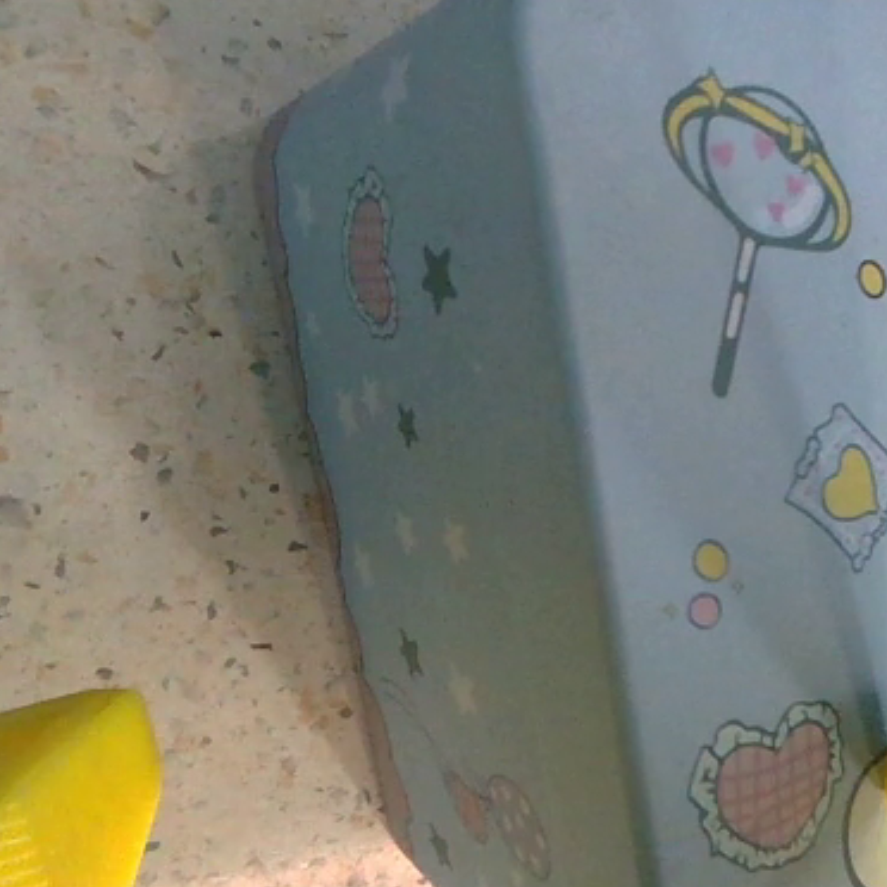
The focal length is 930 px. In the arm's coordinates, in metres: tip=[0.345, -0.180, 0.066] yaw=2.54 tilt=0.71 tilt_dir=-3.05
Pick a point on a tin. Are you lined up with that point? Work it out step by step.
Tin: pixel (699, 428)
Going straight down, the gripper lands at: (520, 742)
Gap right in the image ~ 0.004 m
Gap up in the image ~ 0.033 m
Image right, in the arm's axes = (cos(yaw), sin(yaw)) = (cos(2.54), sin(2.54)) = (-0.824, 0.566)
Image up, in the arm's axes = (-sin(yaw), cos(yaw)) = (-0.566, -0.824)
Move = gap right * image right + gap up * image up = 0.004 * (-0.824, 0.566) + 0.033 * (-0.566, -0.824) = (-0.022, -0.025) m
Target = tip + move = (0.345, -0.180) + (-0.022, -0.025) = (0.323, -0.205) m
Length of the move = sqrt((-0.022)**2 + (-0.025)**2) = 0.033 m
Lined up (within 0.02 m)? 0.033 >= 0.02, so no
